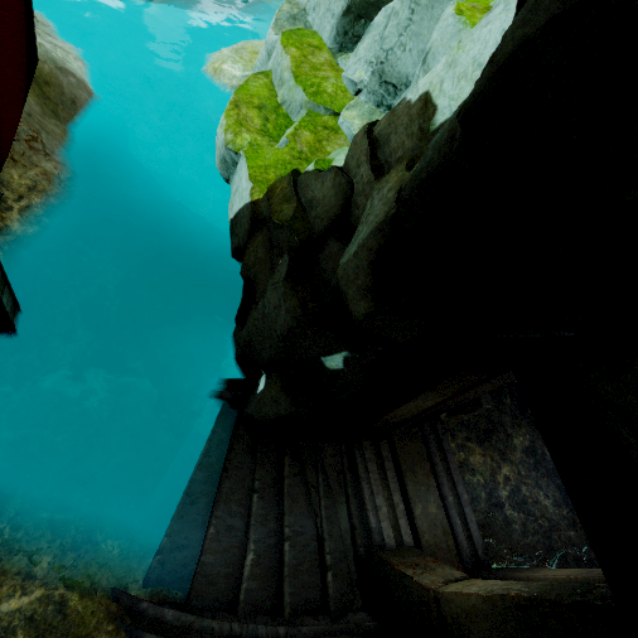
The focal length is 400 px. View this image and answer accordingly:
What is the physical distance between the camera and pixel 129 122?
11.9m

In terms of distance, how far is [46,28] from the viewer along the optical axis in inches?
461

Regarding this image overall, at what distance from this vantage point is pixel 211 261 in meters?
10.6

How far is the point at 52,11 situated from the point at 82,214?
9.11m

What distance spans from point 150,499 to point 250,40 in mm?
16888

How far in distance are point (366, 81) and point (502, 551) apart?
32.7 feet

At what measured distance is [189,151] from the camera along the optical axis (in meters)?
12.4

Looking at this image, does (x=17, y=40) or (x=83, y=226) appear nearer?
(x=17, y=40)

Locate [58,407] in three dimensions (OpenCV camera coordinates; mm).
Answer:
(-5072, 1718, 7531)

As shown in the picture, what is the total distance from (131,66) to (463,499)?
15853mm

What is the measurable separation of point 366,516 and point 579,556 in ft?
13.2

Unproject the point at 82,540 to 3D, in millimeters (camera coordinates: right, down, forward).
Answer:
(-3871, 3598, 6422)

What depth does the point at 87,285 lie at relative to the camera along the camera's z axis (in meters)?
8.79

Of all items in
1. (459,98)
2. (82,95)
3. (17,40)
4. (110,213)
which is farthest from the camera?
(82,95)

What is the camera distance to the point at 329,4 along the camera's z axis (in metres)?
10.5

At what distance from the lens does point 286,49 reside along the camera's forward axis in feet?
33.2

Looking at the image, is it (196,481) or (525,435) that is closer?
(196,481)

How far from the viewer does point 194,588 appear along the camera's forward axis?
6.38m

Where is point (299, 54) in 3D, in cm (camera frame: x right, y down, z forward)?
(-53, -677, 1010)

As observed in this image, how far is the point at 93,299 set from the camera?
8.72 meters

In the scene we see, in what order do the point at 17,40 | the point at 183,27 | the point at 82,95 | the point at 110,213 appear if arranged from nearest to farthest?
the point at 17,40 → the point at 110,213 → the point at 82,95 → the point at 183,27

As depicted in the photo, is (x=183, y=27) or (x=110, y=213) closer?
(x=110, y=213)

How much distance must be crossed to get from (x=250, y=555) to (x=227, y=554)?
1.43 feet
